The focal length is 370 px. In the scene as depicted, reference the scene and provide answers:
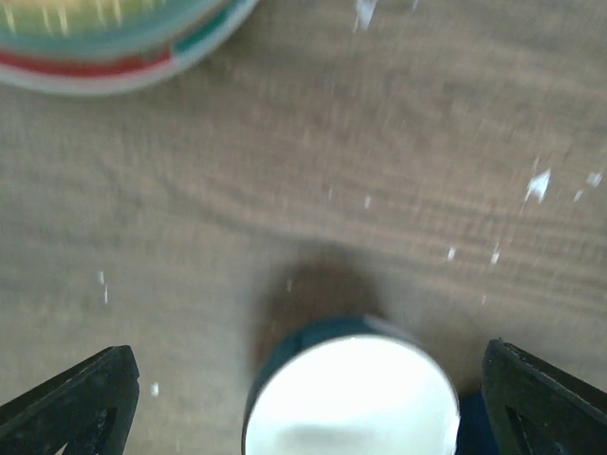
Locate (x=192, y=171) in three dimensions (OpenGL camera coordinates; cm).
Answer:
(-6.9, 3.6, -22.2)

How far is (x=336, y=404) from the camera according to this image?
20.2cm

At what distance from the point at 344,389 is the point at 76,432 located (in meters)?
0.150

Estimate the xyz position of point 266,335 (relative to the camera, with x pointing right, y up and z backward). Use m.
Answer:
(-0.027, -0.068, -0.241)

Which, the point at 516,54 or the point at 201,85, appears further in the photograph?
the point at 516,54

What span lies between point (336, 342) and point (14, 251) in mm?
193

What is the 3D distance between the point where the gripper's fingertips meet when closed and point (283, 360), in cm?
9.8

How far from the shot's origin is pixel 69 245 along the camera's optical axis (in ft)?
0.717

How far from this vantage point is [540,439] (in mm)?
78

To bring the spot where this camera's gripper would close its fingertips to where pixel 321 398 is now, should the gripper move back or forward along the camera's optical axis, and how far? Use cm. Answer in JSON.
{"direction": "forward", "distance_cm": 10.3}

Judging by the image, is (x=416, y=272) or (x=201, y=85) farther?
(x=416, y=272)

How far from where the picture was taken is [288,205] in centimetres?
23.3

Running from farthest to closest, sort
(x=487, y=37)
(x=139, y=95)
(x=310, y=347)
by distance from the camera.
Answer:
(x=487, y=37), (x=139, y=95), (x=310, y=347)

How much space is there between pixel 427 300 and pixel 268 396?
5.01 inches

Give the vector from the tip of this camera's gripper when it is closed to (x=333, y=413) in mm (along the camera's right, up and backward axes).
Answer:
(14, -66, -109)

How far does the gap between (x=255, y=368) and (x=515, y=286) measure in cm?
18.9

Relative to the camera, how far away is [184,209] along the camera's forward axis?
0.225m

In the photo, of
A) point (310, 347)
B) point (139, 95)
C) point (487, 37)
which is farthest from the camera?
point (487, 37)

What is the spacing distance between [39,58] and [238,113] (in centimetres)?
9.8

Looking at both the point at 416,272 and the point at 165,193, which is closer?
the point at 165,193

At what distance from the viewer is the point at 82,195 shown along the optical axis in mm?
216

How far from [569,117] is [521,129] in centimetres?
3.7

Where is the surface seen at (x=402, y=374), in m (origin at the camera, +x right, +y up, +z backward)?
(0.051, -0.077, -0.198)

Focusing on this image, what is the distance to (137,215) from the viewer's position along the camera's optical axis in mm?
222

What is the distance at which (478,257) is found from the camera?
254 mm

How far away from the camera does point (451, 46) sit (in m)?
0.234

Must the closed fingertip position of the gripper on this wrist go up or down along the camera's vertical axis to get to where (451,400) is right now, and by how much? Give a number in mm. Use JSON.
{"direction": "down", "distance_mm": 54}
